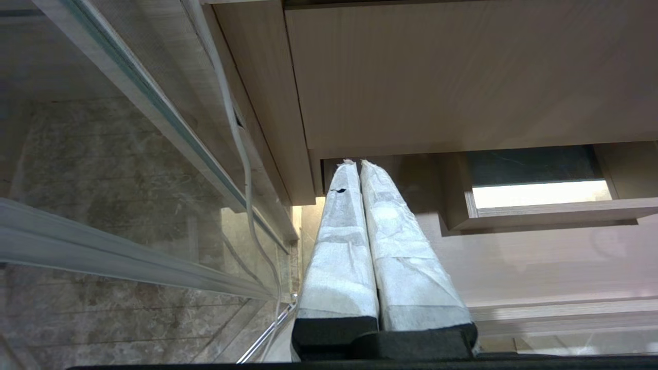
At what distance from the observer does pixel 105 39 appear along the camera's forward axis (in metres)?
0.19

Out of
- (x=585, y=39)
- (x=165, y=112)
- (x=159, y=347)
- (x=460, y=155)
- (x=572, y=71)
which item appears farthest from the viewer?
(x=159, y=347)

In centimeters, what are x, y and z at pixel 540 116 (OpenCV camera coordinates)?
(32.0, -11.7, 48.2)

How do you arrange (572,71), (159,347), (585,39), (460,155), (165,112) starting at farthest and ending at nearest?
(159,347)
(460,155)
(572,71)
(585,39)
(165,112)

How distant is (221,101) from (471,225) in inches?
22.24

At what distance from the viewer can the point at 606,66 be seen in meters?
0.38

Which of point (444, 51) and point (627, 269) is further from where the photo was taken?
point (627, 269)

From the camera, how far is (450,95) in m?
0.42

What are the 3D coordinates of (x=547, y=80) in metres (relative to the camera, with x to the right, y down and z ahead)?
(0.278, -0.143, 0.402)

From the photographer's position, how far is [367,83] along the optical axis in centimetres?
38.7

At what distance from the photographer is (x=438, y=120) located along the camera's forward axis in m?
0.47

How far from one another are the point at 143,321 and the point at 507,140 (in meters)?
0.95

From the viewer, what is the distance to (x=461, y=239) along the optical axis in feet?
2.34

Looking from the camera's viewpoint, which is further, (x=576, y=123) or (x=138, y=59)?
(x=576, y=123)

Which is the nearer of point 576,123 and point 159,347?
point 576,123

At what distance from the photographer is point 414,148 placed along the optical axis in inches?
21.81

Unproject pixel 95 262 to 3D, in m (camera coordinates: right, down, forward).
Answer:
(-0.123, 0.036, 0.177)

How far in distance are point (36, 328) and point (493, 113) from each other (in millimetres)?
1173

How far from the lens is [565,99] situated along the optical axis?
1.459 ft

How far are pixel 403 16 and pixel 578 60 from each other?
9.08 inches

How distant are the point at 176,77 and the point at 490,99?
0.38m

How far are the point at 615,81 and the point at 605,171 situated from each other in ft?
1.56

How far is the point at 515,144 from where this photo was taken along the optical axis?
0.57 metres
